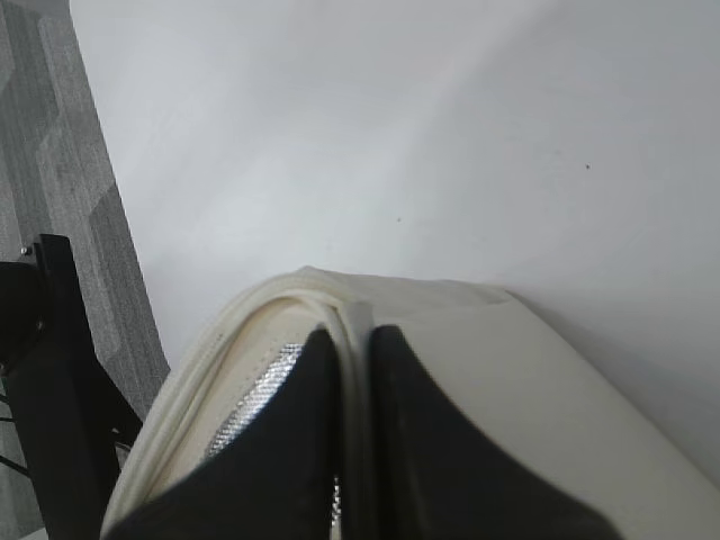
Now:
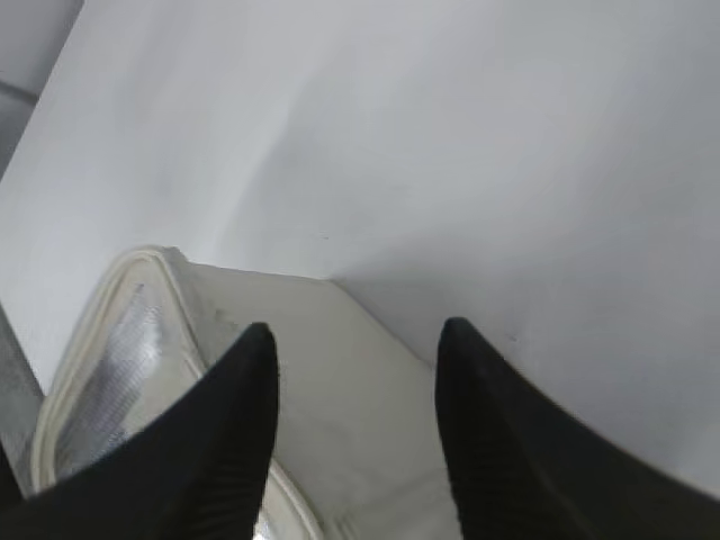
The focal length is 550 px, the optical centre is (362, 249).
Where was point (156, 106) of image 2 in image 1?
out of view
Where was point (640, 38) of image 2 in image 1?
out of view
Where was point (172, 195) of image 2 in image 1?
[334, 21]
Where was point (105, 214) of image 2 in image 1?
[228, 18]
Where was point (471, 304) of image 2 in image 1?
out of view
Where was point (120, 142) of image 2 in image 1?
out of view
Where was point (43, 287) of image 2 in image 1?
[135, 91]
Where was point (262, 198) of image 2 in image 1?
[492, 76]
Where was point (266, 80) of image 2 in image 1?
out of view
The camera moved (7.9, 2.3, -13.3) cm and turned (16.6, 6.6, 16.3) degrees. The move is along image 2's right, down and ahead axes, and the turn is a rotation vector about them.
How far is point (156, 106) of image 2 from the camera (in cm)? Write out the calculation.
Same point in image 1: out of view, so can't triangulate
Depth ≈ 45.9 cm
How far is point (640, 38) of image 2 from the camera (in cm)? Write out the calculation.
Same point in image 1: out of view, so can't triangulate
Depth ≈ 23.7 cm
